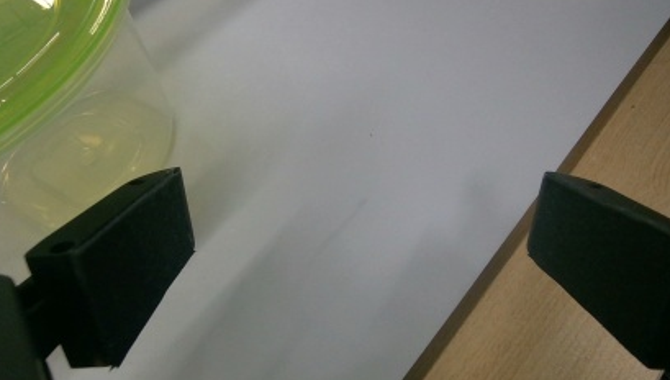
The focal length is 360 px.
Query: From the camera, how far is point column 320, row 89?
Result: 15 centimeters.
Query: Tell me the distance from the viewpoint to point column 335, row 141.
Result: 14 centimeters.
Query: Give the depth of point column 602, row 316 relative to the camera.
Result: 7 centimeters.
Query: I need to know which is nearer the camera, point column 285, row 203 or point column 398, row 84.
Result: Point column 285, row 203.
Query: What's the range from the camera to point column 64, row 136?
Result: 15 centimeters.
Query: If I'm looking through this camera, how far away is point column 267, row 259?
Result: 12 centimeters.
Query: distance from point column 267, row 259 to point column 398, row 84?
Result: 9 centimeters.
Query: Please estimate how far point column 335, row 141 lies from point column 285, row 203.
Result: 3 centimeters.
